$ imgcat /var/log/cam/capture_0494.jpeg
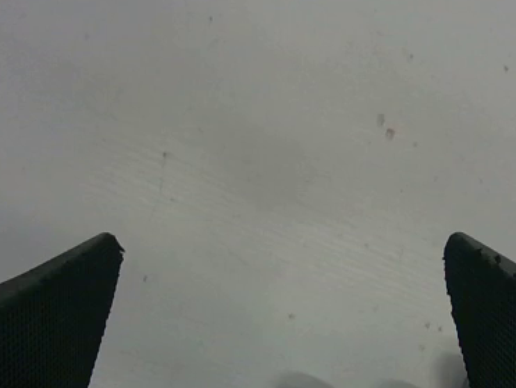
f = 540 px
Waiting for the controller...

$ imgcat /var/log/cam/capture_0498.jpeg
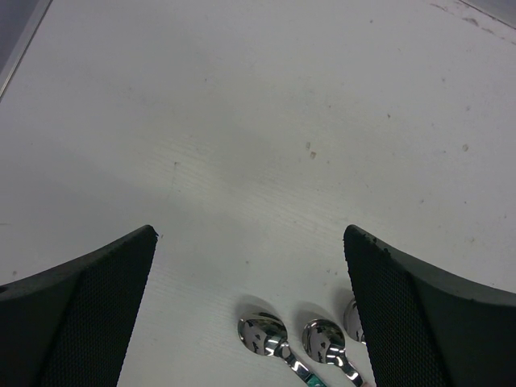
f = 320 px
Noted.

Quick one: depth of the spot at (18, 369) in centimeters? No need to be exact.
~7 cm
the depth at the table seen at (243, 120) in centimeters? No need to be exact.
~33 cm
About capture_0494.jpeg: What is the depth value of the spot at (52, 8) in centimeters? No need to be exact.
~34 cm
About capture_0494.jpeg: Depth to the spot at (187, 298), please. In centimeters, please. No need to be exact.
~33 cm
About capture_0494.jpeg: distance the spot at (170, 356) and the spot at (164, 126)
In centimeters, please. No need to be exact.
~14 cm
